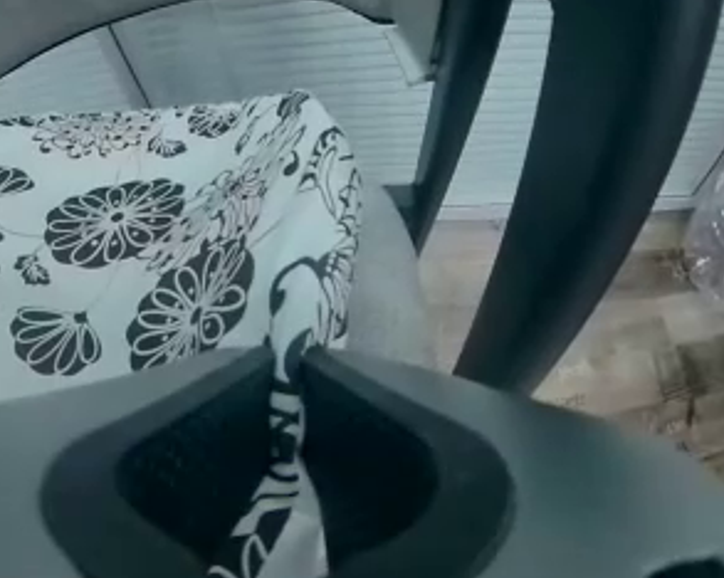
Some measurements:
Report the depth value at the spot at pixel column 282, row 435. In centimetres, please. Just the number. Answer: 11.3
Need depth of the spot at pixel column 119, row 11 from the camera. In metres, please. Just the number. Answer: 0.230
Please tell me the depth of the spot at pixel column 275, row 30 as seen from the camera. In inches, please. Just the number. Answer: 15.1
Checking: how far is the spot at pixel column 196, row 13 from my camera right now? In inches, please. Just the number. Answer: 14.1
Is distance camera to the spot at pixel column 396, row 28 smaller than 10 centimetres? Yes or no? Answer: no
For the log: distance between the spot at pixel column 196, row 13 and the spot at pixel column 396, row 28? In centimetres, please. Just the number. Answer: 35.3
